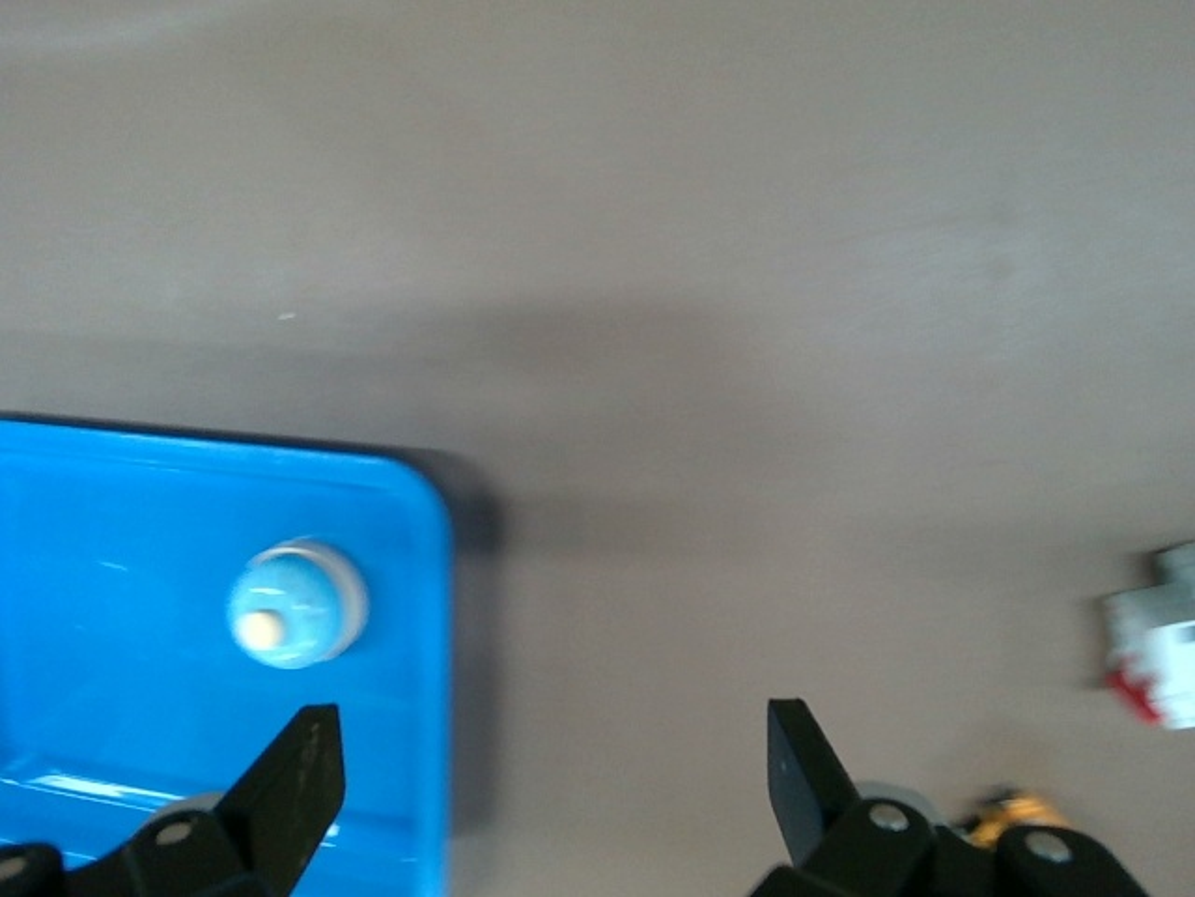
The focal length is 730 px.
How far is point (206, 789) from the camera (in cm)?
42.3
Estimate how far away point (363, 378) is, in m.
0.359
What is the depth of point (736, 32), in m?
0.300
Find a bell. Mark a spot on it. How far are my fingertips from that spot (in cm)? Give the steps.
Where the fingertips would meet: at (554, 714), depth ≈ 16.4 cm
Bell: at (295, 604), depth ≈ 34.7 cm
Ahead = object depth - fingertip depth = 34.7 - 16.4 = 18.3 cm
Right of the fingertips ≈ -13.7 cm
Down from the fingertips ≈ 1.4 cm
Straight-line distance = sqrt(ahead^2 + right^2 + down^2) = sqrt(18.3^2 + (-13.7)^2 + 1.4^2) = 22.9 cm
